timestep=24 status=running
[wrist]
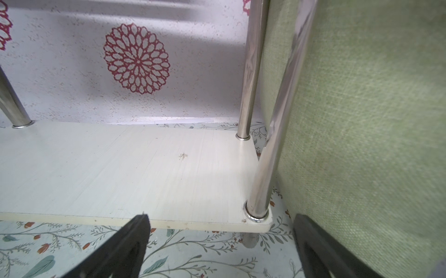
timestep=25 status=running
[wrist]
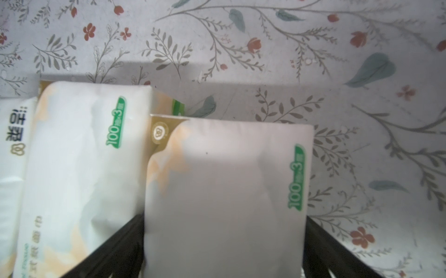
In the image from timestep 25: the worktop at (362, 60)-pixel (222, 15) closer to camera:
worktop at (362, 60)
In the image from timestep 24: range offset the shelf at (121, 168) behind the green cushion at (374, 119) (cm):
15
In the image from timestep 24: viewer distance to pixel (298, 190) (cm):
17
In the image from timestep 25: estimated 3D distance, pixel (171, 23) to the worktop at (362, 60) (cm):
17
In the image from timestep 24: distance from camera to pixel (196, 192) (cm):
21
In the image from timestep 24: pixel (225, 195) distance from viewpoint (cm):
21
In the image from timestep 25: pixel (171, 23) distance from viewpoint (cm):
15
